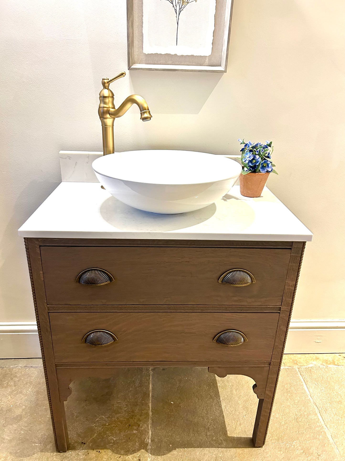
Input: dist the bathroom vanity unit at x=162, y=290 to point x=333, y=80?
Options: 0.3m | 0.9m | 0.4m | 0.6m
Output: 0.9m
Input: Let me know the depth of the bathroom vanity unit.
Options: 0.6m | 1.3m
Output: 1.3m
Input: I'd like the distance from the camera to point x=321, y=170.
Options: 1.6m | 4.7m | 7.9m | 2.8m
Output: 1.6m
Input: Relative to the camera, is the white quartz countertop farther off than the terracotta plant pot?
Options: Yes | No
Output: No
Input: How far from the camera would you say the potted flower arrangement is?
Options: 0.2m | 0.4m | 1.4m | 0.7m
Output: 1.4m
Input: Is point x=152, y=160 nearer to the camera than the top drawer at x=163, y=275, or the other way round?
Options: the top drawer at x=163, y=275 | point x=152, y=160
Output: the top drawer at x=163, y=275
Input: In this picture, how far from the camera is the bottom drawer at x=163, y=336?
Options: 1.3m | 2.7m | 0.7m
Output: 1.3m
